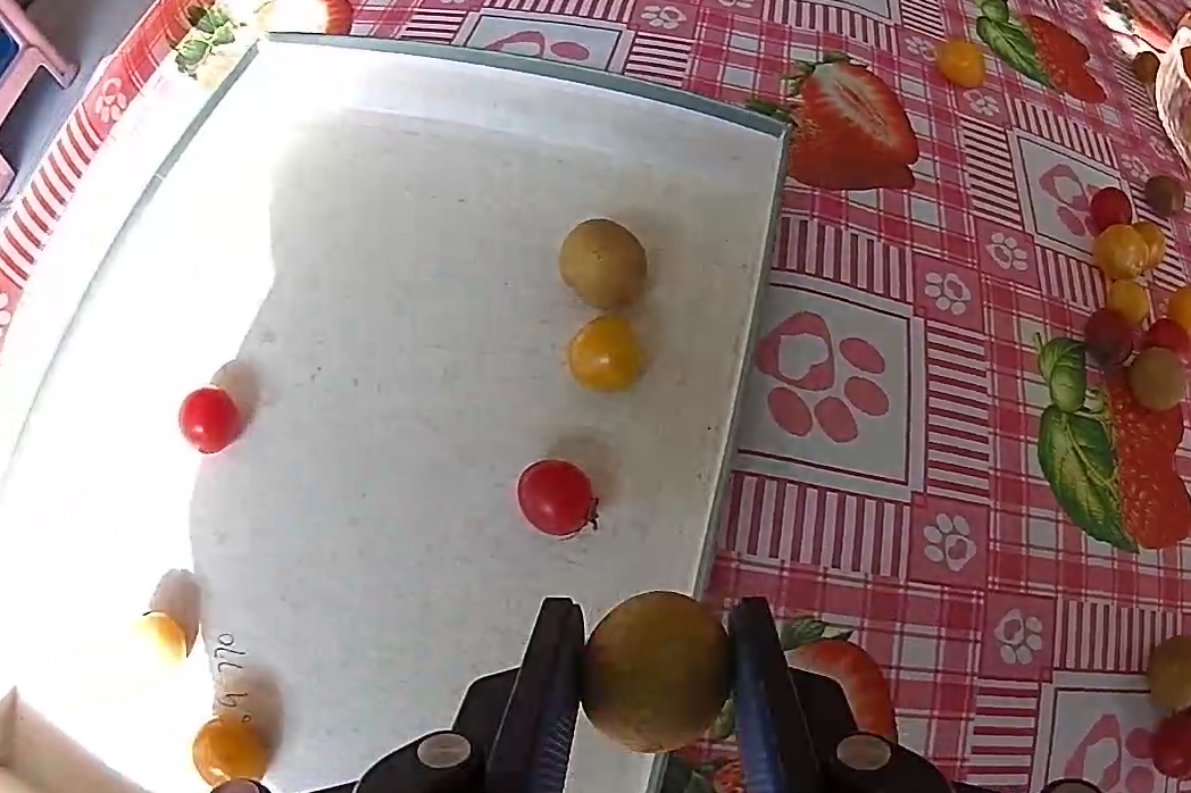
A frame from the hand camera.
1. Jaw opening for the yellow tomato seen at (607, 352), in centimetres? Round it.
2
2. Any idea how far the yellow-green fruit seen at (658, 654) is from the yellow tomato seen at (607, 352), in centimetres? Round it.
11
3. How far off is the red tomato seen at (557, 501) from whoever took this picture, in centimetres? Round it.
18
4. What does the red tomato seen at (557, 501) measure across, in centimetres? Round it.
2
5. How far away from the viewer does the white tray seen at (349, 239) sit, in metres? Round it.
0.22
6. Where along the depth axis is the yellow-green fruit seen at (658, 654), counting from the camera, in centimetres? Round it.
10
